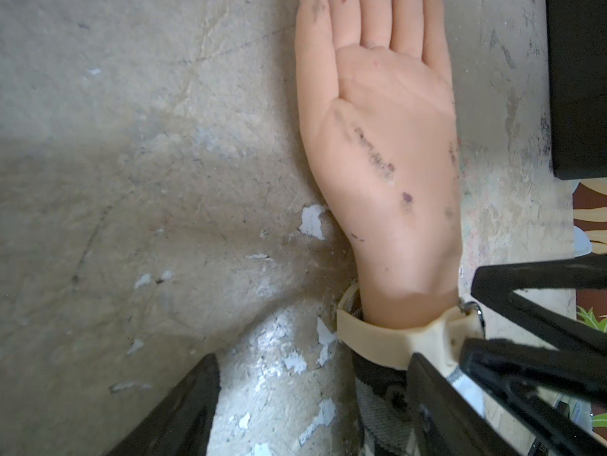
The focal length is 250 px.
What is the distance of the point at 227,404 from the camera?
10.6 centimetres

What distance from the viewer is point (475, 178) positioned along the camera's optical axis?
22.6cm

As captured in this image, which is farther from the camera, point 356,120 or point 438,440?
point 356,120

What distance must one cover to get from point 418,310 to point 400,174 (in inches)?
2.15

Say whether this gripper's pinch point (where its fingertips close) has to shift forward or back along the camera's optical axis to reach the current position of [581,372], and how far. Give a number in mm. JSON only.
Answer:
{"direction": "back", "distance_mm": 30}

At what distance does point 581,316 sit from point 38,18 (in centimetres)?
81.2

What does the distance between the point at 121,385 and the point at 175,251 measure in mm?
43

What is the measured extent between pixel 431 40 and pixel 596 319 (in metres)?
0.688

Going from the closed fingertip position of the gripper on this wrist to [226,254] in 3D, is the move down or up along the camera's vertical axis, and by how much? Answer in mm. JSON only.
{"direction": "up", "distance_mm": 39}

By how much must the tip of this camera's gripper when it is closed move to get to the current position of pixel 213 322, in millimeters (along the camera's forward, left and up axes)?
(6, 40, 15)

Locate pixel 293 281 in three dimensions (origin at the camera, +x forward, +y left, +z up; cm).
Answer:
(12.2, 0.4, -2.4)

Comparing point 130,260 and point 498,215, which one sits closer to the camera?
point 130,260

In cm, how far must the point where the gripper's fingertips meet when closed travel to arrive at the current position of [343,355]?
5.0

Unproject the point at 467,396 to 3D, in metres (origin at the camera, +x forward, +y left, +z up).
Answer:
(0.107, -0.071, -0.067)

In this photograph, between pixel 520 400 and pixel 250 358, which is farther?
pixel 250 358

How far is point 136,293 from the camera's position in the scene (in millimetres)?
89

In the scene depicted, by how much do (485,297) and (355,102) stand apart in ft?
0.340

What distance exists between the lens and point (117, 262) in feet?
0.283

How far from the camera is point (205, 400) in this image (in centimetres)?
8.6

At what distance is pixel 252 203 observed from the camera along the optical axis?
11.1 cm

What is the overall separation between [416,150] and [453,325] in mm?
69

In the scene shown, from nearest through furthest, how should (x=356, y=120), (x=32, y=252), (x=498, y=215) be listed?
(x=32, y=252), (x=356, y=120), (x=498, y=215)

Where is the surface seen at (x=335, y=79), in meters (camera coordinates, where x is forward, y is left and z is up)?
(0.103, -0.013, 0.057)

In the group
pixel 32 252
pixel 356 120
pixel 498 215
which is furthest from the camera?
pixel 498 215

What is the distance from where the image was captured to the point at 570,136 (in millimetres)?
343

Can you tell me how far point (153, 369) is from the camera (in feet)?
0.302

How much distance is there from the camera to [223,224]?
0.342 feet
